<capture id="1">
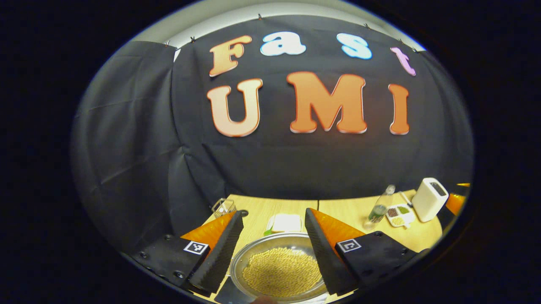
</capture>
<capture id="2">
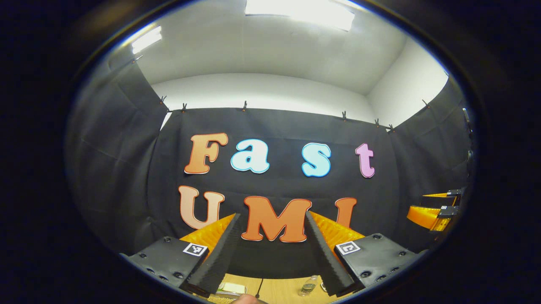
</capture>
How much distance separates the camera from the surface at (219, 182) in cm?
I'd estimate 65.9 centimetres.

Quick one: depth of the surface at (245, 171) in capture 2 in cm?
It's 67.4 centimetres away.

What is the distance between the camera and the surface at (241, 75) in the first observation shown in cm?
Approximately 51.0 centimetres.

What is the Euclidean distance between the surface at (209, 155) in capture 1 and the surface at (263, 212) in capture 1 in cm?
Best guess: 52.4 centimetres.

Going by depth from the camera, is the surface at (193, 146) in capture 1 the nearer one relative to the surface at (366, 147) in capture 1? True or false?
False.

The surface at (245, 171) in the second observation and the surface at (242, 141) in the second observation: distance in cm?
They're about 19.5 centimetres apart.

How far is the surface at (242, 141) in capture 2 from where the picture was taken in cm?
74.2 centimetres or so.

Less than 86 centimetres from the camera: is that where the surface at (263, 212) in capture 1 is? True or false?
True.

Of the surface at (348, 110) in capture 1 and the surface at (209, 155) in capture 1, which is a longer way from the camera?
I'd go with the surface at (209, 155) in capture 1.

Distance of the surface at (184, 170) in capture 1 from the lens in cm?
Roughly 82.4 centimetres from the viewpoint.

